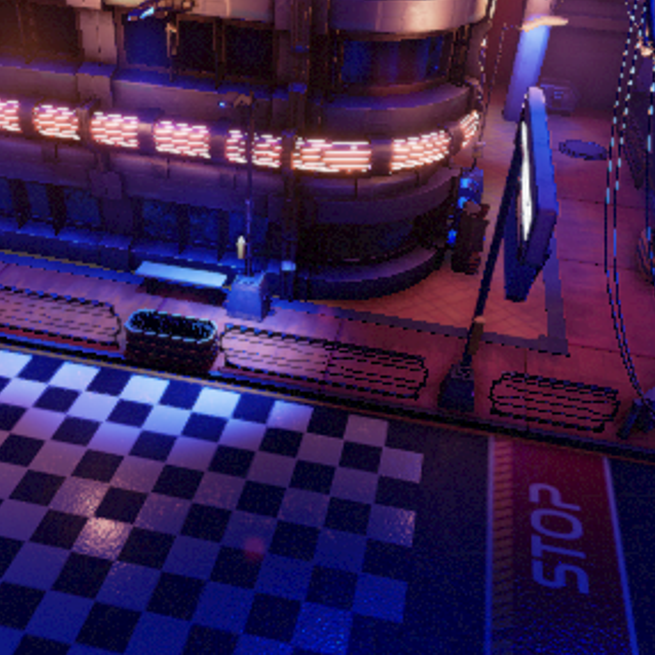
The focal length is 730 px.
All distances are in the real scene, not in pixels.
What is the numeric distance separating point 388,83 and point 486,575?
1202cm

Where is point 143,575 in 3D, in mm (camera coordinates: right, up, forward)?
(-3461, -4676, 13091)

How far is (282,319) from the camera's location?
800 inches

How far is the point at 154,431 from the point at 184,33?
9783 mm

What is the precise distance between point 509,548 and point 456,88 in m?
12.0

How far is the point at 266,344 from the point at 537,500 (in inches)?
281

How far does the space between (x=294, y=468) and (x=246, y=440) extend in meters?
1.37

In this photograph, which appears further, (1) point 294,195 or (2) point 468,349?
(1) point 294,195

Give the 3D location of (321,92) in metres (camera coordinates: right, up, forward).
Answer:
(-0.19, 5.53, 18.52)

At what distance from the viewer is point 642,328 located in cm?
2140

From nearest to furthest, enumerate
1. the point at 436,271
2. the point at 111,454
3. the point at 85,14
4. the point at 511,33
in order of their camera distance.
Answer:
the point at 111,454
the point at 85,14
the point at 436,271
the point at 511,33

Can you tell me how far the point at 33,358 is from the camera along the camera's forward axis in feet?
60.0

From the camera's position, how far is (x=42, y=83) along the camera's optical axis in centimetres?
1930

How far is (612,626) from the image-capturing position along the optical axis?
13.1m

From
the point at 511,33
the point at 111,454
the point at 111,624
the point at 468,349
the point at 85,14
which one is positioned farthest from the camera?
the point at 511,33

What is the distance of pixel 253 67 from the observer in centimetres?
1889

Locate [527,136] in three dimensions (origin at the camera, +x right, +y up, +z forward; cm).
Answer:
(319, 298, 1241)

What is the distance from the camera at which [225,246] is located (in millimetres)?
21495

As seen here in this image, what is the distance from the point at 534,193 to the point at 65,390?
12.0m

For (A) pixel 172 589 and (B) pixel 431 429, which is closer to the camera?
(A) pixel 172 589

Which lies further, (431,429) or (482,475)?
(431,429)

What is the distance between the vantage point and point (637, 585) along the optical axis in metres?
13.9

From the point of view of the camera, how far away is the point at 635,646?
12.8 m
